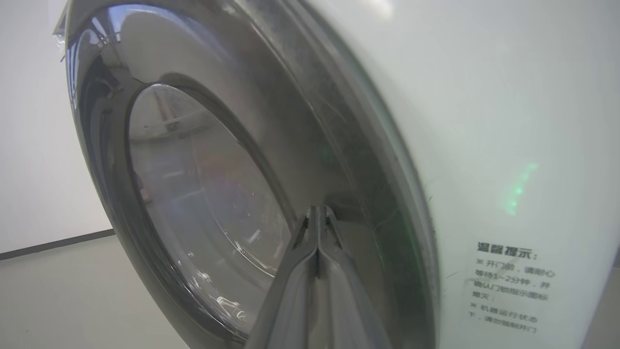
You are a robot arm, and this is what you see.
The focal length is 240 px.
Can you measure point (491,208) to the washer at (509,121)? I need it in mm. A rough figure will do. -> 31
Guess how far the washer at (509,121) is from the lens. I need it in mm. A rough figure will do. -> 77
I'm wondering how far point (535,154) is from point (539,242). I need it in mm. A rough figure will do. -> 32
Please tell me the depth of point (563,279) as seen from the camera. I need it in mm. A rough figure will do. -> 78
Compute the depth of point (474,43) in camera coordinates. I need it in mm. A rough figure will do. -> 76
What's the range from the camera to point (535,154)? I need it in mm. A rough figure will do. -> 74
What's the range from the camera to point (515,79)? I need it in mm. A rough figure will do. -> 73
